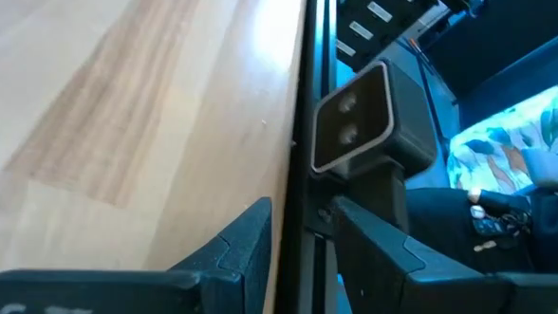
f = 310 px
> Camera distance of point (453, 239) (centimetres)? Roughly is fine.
52 centimetres
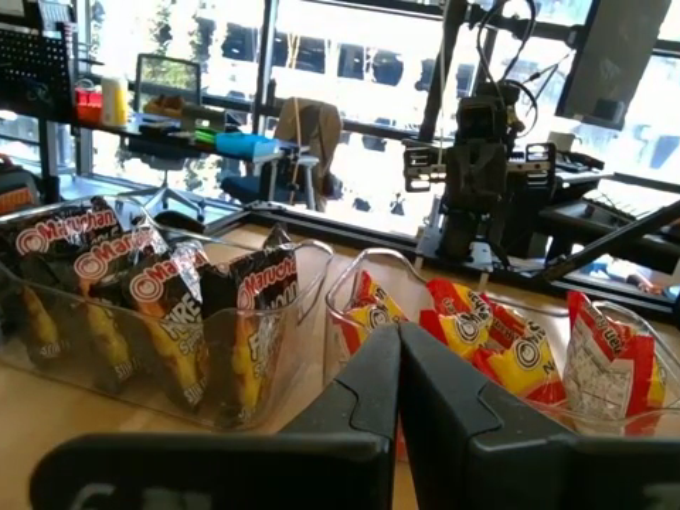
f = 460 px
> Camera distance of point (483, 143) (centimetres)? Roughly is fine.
56 centimetres
